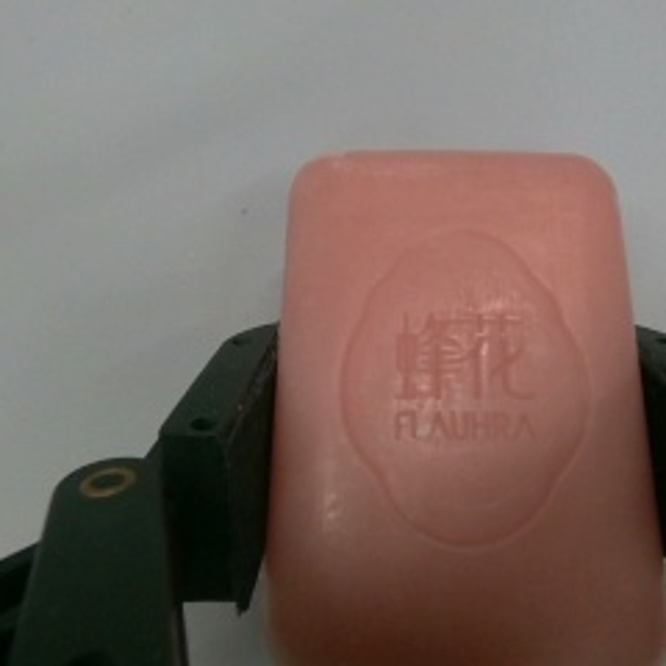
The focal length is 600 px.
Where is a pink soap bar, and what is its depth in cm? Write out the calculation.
Pixel: (467, 542)
Endpoints: (278, 409), (642, 409)
Size in the image = 642 - 278 = 364 px
Actual size: about 4.8 cm
Distance = focal length * actual size / size in the image = 600 * 4.8 / 364 = 7.9 cm
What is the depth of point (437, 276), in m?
0.082
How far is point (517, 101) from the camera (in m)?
0.132
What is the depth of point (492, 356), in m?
0.078
